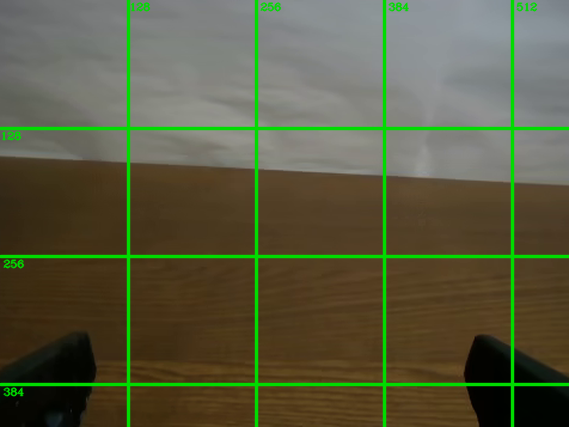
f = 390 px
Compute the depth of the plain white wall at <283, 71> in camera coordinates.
57.7 cm
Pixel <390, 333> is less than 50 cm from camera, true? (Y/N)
Y
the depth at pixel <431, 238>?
49.8 cm
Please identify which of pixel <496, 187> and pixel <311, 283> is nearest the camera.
pixel <311, 283>
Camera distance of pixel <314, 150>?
64.1 cm
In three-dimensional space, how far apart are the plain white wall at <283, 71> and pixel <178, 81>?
15.8 cm
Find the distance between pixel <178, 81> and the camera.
57.6 cm
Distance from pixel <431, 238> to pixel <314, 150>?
24.1 cm
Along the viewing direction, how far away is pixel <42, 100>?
57.6 cm
